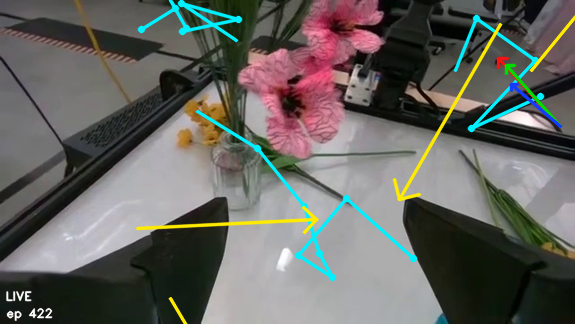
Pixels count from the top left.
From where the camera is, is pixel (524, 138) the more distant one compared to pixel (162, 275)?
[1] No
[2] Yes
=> [2]
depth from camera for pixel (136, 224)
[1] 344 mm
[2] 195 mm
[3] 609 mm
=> [1]
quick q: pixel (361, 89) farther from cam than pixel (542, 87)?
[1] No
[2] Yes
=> [2]
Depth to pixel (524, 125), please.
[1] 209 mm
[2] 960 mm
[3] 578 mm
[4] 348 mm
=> [3]
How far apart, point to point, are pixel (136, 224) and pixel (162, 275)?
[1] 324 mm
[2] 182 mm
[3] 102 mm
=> [1]
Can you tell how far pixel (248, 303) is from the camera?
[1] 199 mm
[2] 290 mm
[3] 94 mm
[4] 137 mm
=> [2]
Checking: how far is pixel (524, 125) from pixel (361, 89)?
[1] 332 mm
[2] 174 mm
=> [1]
